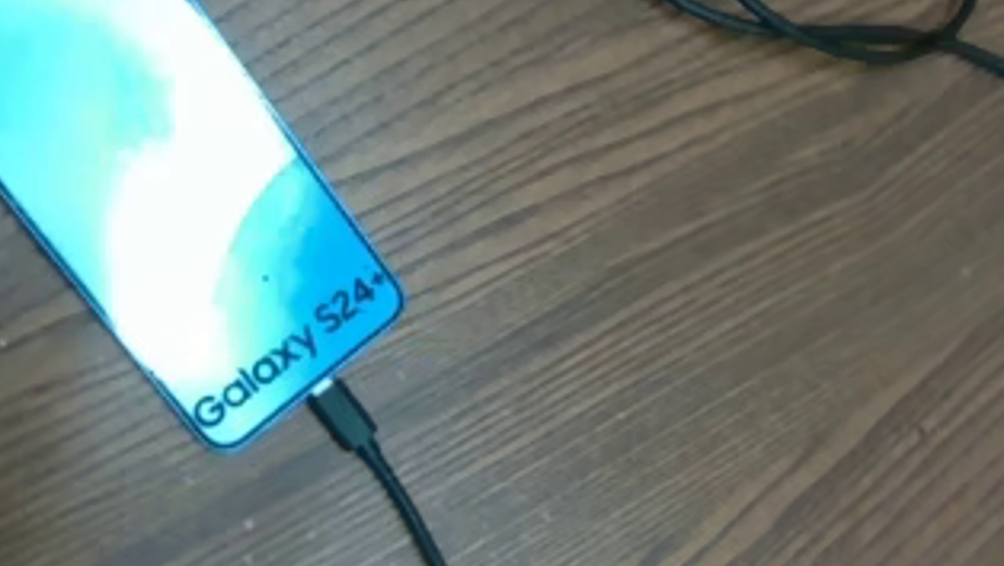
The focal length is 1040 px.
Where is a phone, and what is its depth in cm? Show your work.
Position in the image: (129, 148)
Edges: (34, 235), (248, 73)
Span in pixels = √((248 - 34)² + (235 - 73)²) = 268 px
Physical span ≈ 7.5 cm
Depth = focal length · physical span / span in pixels = 1040 · 7.5 / 268 = 29.1 cm
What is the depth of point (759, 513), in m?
0.373
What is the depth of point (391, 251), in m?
0.325
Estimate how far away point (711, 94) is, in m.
0.360
